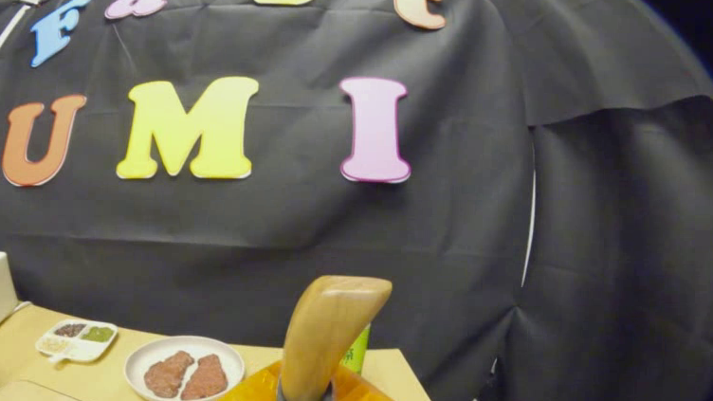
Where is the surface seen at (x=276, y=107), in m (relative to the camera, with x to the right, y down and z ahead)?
(-0.188, -0.269, 0.708)

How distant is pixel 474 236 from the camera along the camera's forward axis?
0.733m

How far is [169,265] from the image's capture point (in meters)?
0.606

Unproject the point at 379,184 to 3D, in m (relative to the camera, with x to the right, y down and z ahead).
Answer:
(0.056, -0.044, 0.722)

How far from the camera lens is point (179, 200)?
633 mm

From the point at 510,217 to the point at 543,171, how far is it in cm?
18.2

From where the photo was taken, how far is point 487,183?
0.750 meters

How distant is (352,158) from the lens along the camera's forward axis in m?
0.714

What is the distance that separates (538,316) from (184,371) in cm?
83.9

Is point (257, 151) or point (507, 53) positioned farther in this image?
point (507, 53)

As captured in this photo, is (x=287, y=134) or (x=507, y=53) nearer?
(x=287, y=134)

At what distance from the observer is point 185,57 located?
651mm

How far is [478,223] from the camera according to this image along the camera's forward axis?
73.7 centimetres

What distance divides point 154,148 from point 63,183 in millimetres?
289

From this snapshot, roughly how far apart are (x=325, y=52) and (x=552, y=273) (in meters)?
0.880

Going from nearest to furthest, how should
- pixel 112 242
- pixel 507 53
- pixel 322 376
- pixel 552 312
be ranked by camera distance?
pixel 322 376 → pixel 112 242 → pixel 552 312 → pixel 507 53

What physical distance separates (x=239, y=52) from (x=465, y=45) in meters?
0.660

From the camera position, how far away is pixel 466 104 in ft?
2.528

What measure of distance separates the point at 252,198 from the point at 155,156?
0.283 metres

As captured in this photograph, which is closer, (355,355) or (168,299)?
(355,355)

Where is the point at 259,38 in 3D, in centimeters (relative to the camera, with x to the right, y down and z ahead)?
(-23.8, -53.0, 70.8)

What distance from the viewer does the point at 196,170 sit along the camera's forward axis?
2.139 feet

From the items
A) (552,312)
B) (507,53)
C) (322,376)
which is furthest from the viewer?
(507,53)
